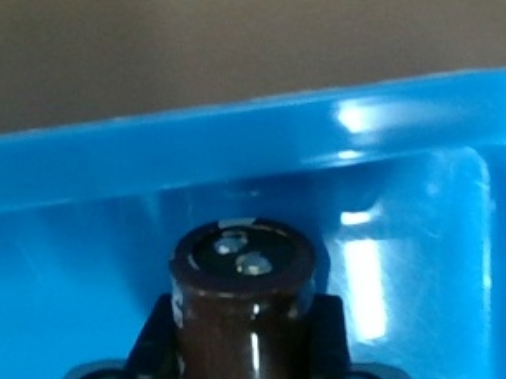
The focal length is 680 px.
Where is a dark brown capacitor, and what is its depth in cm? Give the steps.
Pixel: (242, 273)
Endpoints: (181, 367), (306, 367)
Span in pixels = 306 - 181 = 125 px
Actual span: about 2.4 cm
Distance = focal length * actual span / span in pixels = 680 * 2.4 / 125 = 13.1 cm
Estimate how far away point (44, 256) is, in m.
0.15
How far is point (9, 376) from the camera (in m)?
0.17
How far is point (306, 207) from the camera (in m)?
0.16
